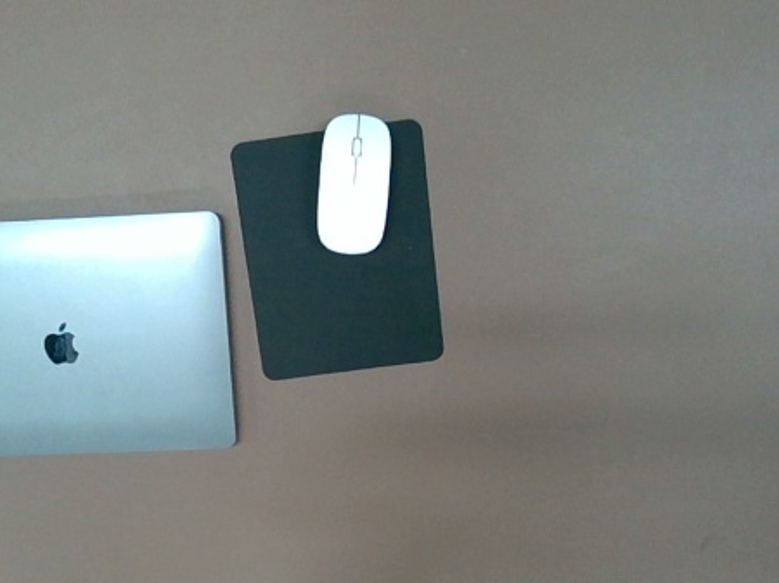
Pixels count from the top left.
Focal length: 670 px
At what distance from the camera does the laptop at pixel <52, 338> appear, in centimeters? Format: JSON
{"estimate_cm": 60}

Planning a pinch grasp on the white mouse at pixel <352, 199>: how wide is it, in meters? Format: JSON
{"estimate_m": 0.06}

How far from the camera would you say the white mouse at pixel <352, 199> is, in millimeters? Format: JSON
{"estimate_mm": 551}

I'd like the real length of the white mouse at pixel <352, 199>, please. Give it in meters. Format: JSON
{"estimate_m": 0.11}

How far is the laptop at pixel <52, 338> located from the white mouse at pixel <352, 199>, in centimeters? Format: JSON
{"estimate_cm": 29}

